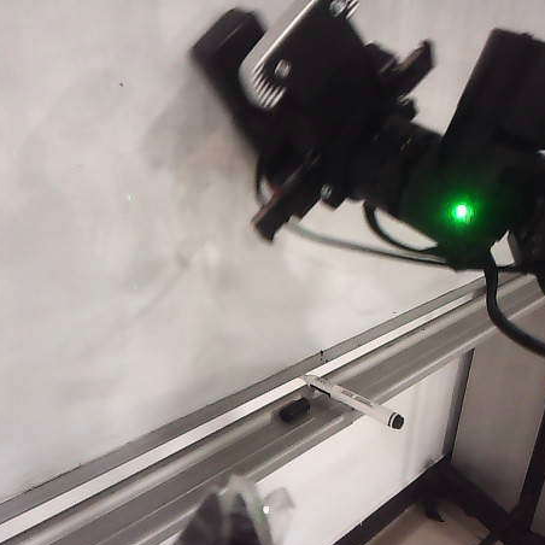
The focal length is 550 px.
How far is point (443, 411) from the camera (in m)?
1.707
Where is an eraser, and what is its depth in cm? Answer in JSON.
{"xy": [226, 44], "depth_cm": 35.6}
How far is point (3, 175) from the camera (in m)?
0.324
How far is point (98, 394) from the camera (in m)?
0.434
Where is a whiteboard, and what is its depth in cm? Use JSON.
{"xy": [48, 241], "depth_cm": 35.8}
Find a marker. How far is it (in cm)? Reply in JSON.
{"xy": [353, 402], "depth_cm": 56.8}
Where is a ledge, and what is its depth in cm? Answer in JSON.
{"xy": [241, 439], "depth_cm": 54.2}
